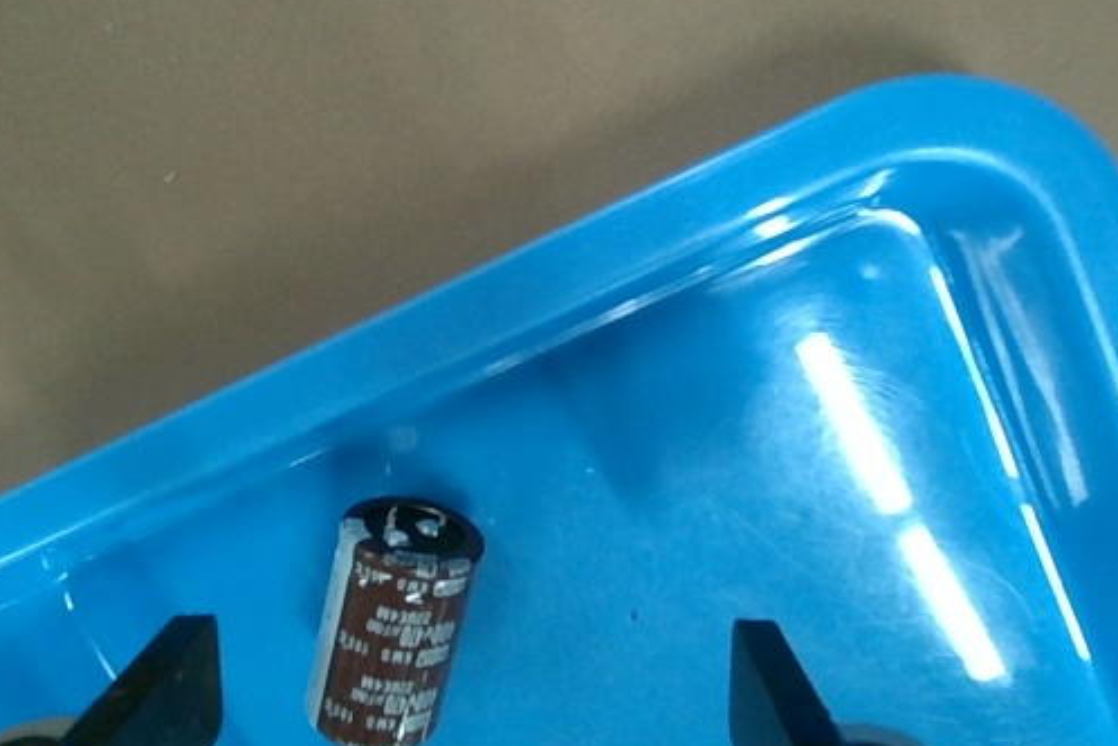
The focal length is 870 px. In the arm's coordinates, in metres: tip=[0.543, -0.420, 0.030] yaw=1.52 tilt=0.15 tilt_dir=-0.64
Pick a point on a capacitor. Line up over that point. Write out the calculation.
Capacitor: at (405, 562)
Where the gripper would land: (497, 579)
Gap right in the image ≈ -0.014 m
Gap up in the image ≈ 0.018 m
Image right, in the arm's axes = (cos(yaw), sin(yaw)) = (cos(1.52), sin(1.52)) = (0.051, 0.999)
Image up, in the arm's axes = (-sin(yaw), cos(yaw)) = (-0.999, 0.051)
Move = gap right × image right + gap up × image up = -0.014 × (0.051, 0.999) + 0.018 × (-0.999, 0.051) = (-0.019, -0.013) m
New position = tip + move = (0.543, -0.420) + (-0.019, -0.013) = (0.524, -0.433) m
Distance to move = √((-0.019)² + (-0.013)²) = 0.023 m
Lined up to begin with (within 0.02 m)? 0.023 ≥ 0.02, so no
